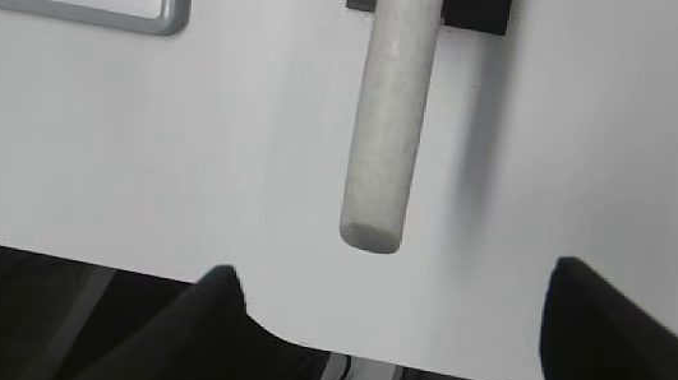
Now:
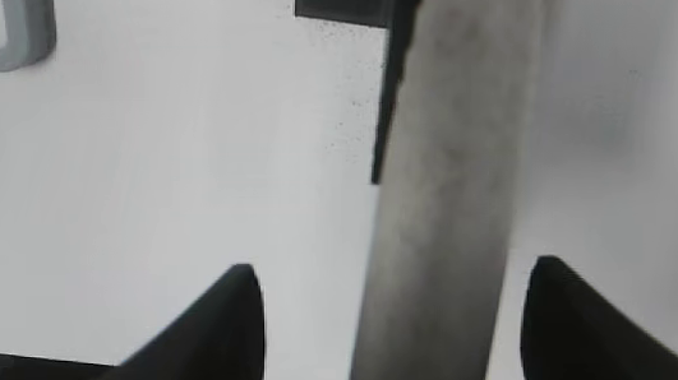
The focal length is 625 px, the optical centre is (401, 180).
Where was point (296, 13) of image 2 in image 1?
[347, 7]
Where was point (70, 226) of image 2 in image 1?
[173, 158]
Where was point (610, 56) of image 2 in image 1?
[558, 45]
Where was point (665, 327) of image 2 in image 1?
[615, 271]
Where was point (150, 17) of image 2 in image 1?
[251, 7]
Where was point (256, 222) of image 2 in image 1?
[304, 162]
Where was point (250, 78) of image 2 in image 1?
[312, 51]
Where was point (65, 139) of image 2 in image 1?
[181, 91]
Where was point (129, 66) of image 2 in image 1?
[233, 40]
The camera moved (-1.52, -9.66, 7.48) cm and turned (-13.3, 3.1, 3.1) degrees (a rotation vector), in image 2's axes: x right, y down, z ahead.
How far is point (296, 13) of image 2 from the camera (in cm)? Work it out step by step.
In image 1: (347, 7)
Lens distortion: small
Without the rotation = (347, 7) rotated by (13.3, -3.1, -3.1) degrees = (291, -160)
Parallax in y = -160 - 13 = -173 px
Pixels from centre = -160 - 180 = -340 px
Depth = (focal length * move down - pixels from centre * move ahead) / parallax = (625 * (-9.66) - (-340) * 7.48) / (-173) = (-6037.5 - (-2543.2)) / (-173) = -3494.3 / (-173) = 20.2 cm
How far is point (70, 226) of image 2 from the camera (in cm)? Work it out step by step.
In image 1: (173, 158)
Lens distortion: small
Without the rotation = (173, 158) rotated by (13.3, -3.1, -3.1) degrees = (120, 21)
Parallax in y = 21 - 226 = -205 px
Pixels from centre = 21 - 180 = -159 px
Depth = (focal length * move down - pixels from centre * move ahead) / parallax = (625 * (-9.66) - (-159) * 7.48) / (-205) = (-6037.5 - (-1189.32)) / (-205) = -4848.18 / (-205) = 23.6 cm
